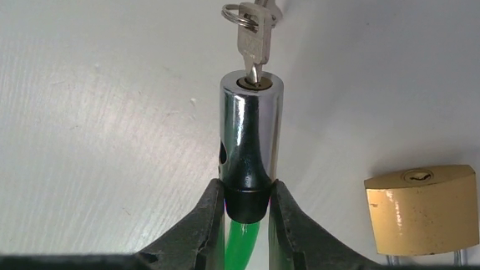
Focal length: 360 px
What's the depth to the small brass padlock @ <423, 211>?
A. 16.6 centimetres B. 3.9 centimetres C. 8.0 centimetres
A

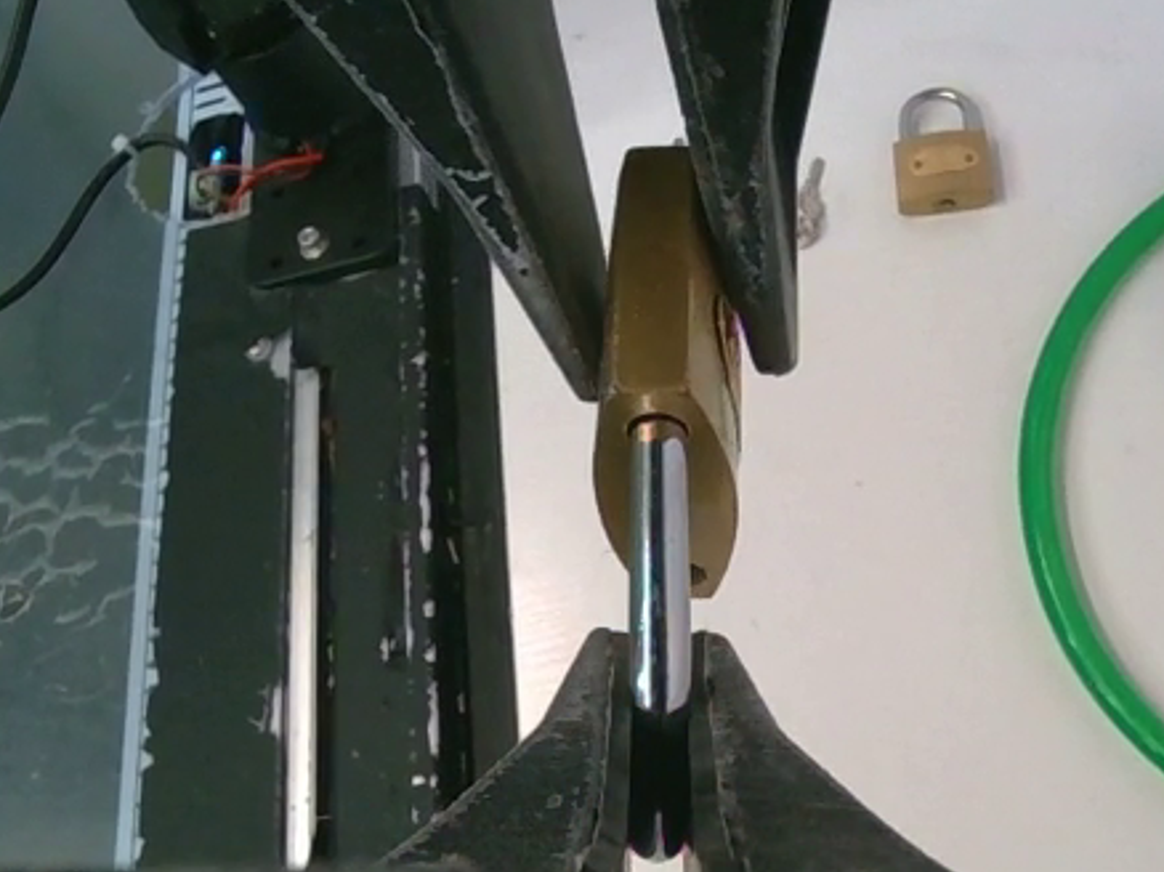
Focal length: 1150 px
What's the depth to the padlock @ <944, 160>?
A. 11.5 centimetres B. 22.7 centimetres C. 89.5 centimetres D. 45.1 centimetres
D

